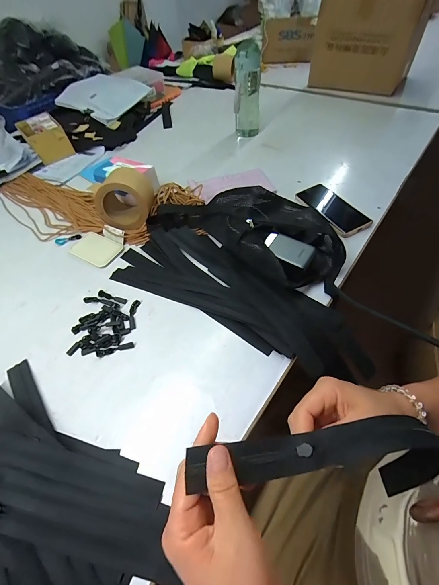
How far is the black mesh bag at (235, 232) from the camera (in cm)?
54.9
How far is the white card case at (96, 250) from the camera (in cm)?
58.0
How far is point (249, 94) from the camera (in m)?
0.75
